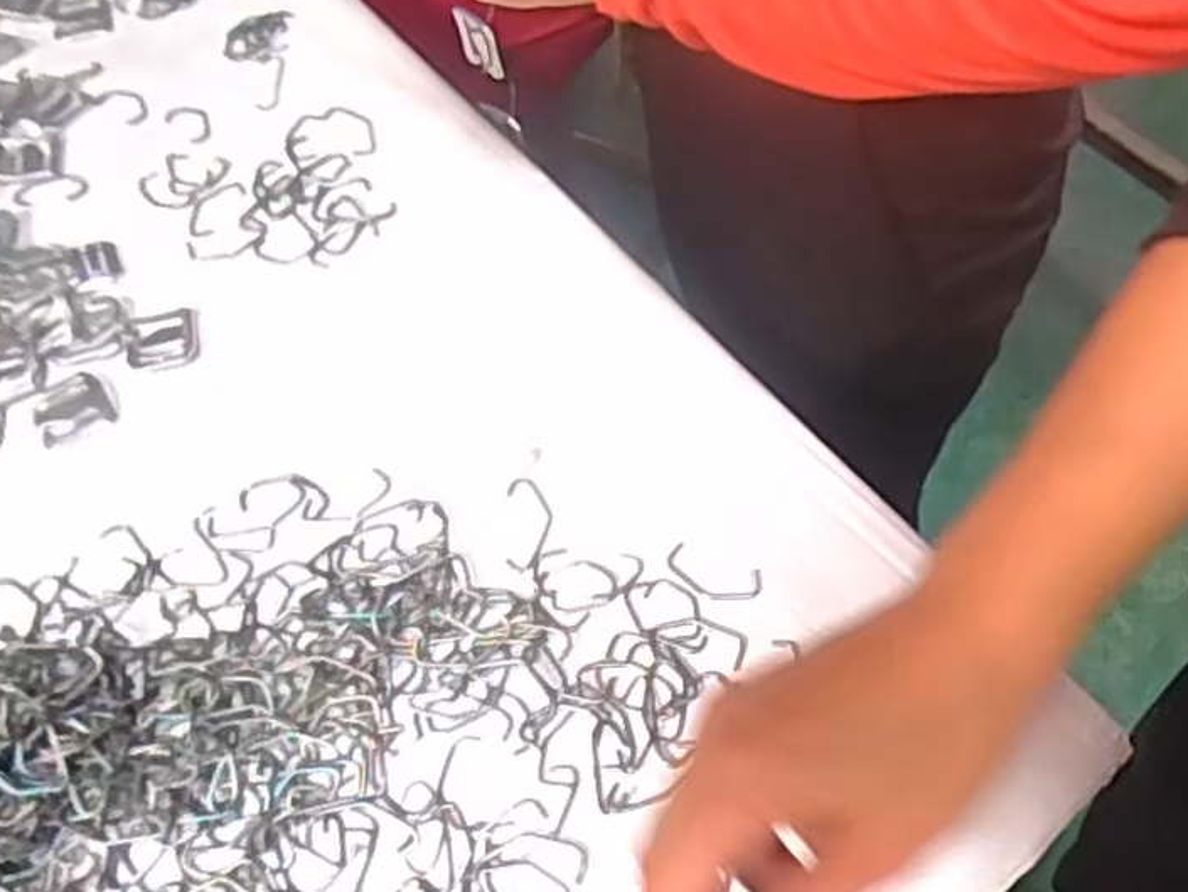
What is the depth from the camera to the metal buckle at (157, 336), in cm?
50.0
